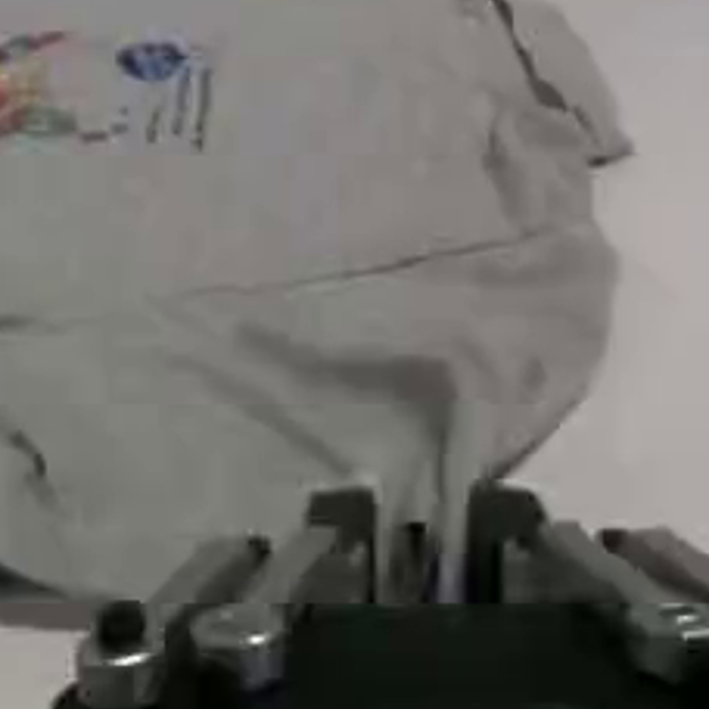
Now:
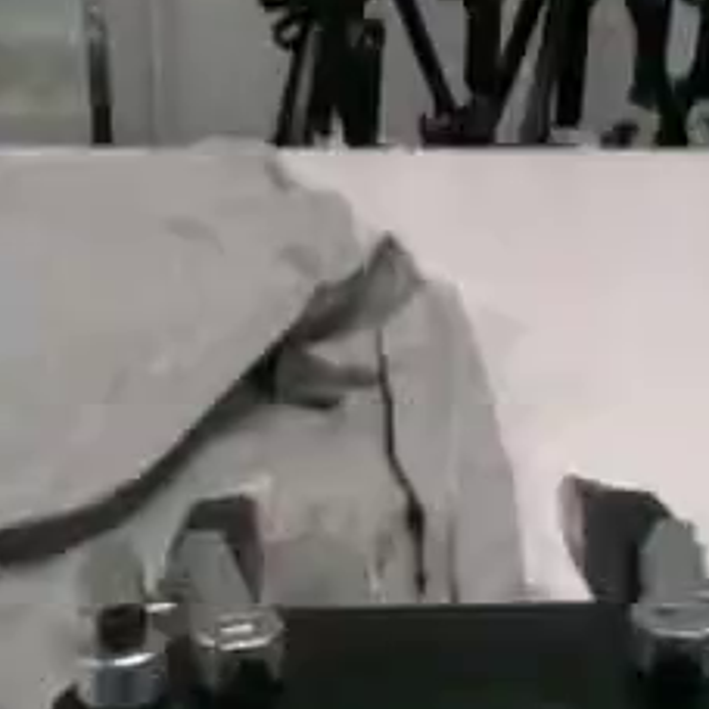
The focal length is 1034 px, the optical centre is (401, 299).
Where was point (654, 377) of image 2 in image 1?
out of view
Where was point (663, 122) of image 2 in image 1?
out of view
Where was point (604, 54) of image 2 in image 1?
out of view
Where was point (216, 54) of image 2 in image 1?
out of view
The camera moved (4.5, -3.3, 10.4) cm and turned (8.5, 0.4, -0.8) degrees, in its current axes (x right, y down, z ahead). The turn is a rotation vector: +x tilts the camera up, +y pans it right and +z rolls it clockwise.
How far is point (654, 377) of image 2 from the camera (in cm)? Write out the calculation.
Match in image 1: out of view, so can't triangulate
Depth by eye ≈ 34.8 cm
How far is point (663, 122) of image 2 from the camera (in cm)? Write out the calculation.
Match in image 1: out of view, so can't triangulate
Depth by eye ≈ 126.3 cm
